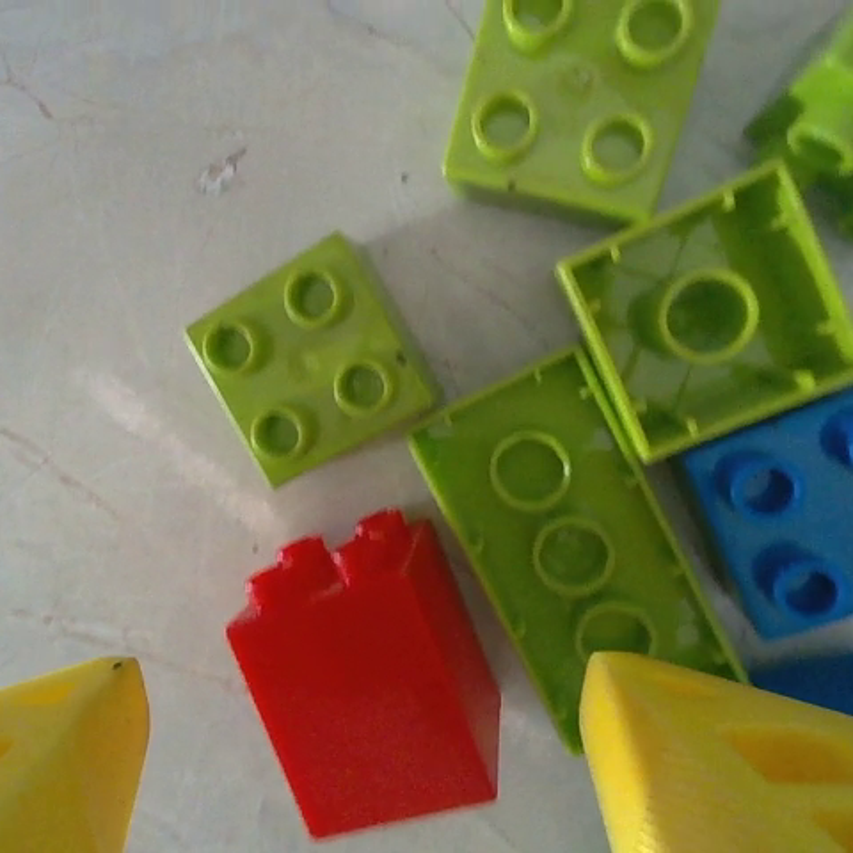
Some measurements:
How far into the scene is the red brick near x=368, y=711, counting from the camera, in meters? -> The red brick near x=368, y=711 sits about 0.107 m away.
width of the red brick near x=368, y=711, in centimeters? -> About 4.0 cm, judging by the image.
